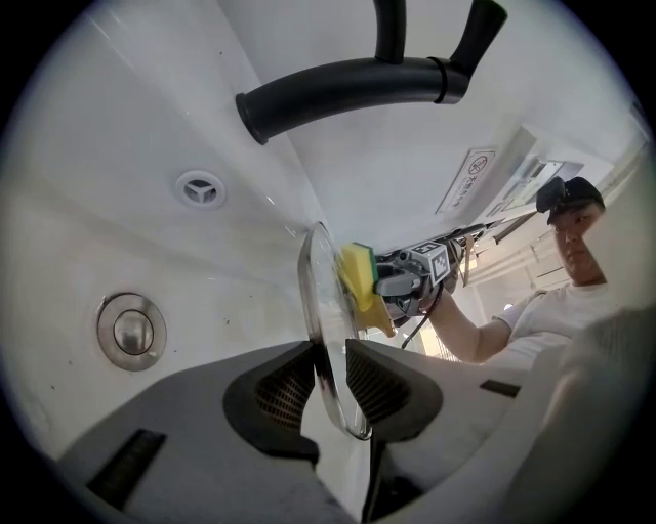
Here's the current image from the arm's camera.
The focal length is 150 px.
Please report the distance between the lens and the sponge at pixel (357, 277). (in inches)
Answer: about 9.8 inches
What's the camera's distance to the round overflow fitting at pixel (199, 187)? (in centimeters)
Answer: about 7.3 centimeters
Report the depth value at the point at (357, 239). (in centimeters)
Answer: about 49.3 centimeters
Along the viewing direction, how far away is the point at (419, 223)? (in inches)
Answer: about 19.6 inches
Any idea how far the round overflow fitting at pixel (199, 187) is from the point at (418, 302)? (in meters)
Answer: about 0.367 meters
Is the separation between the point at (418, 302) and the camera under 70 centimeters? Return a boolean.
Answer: true
